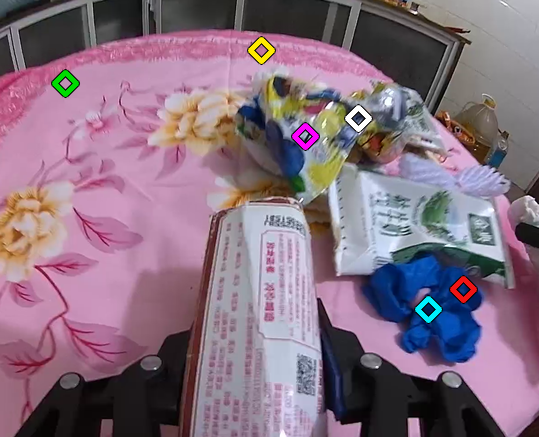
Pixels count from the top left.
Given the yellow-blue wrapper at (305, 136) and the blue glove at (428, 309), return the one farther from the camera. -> the yellow-blue wrapper
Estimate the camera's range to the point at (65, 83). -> 32.3 centimetres
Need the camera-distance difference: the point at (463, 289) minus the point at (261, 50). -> -34.9 centimetres
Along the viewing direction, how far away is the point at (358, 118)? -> 19.5 centimetres
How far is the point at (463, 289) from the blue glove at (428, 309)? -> 2.7 centimetres
